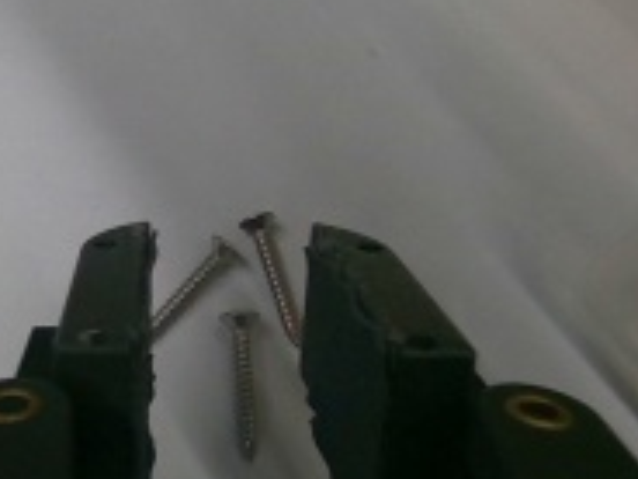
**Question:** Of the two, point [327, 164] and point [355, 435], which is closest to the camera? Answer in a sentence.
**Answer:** Weighing point [327, 164] against point [355, 435] for camera distance, the nearer is point [355, 435].

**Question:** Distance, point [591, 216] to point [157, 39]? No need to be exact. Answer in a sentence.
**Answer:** The 3D distance between point [591, 216] and point [157, 39] comes to 0.09 m.

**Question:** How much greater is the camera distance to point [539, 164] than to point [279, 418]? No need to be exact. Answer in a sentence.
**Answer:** The offset in depth of point [539, 164] relative to point [279, 418] is 0.03 m.

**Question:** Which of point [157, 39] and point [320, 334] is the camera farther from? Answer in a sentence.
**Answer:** Of point [157, 39] and point [320, 334], the more remote from the camera is point [157, 39].

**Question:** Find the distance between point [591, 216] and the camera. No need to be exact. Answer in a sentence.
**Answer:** As far as I can tell, point [591, 216] is 0.16 m from the camera.

